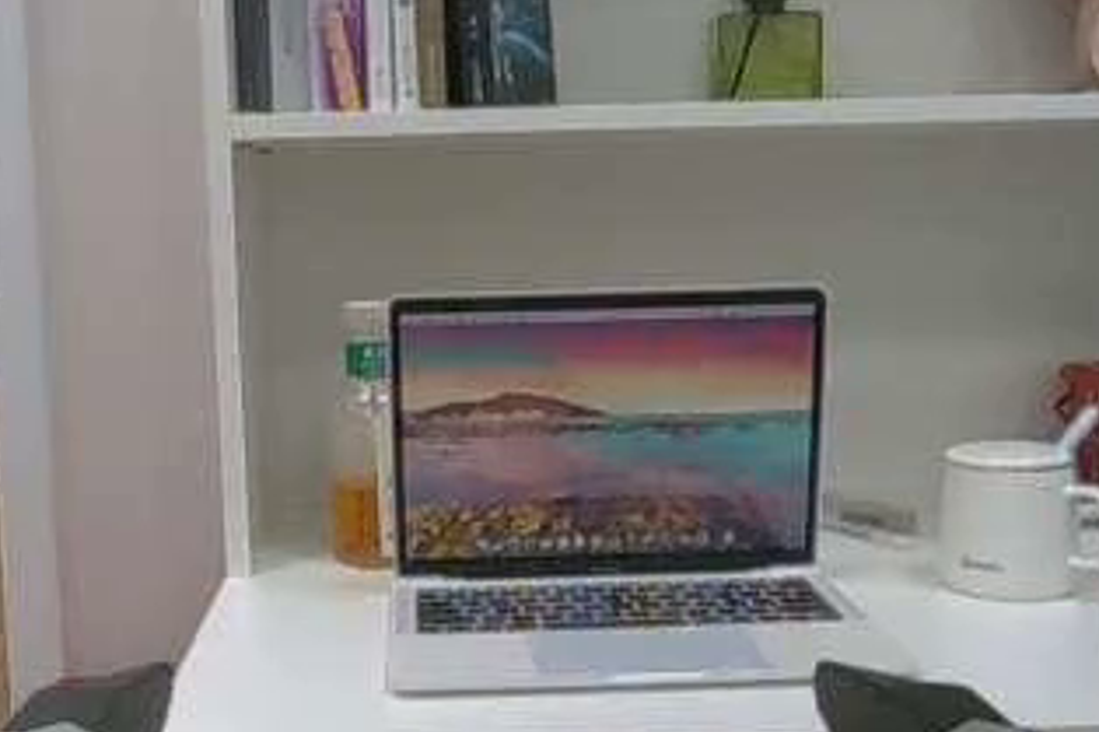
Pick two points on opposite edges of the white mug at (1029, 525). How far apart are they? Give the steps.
Actual size ≈ 10.5 cm
Edge pixels: (1029, 443), (1029, 600)
Apparent size = 600 − 443 = 157 px
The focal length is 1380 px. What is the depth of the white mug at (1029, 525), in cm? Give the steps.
Depth = focal length × actual size ÷ apparent size = 1380 × 10.5 ÷ 157 = 92.3 cm
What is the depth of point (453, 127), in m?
0.851
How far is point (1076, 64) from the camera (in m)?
1.222
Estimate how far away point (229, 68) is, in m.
0.932
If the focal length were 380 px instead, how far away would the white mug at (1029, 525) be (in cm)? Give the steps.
Depth = focal length × actual size ÷ apparent size = 380 × 10.5 ÷ 157 = 25.4 cm
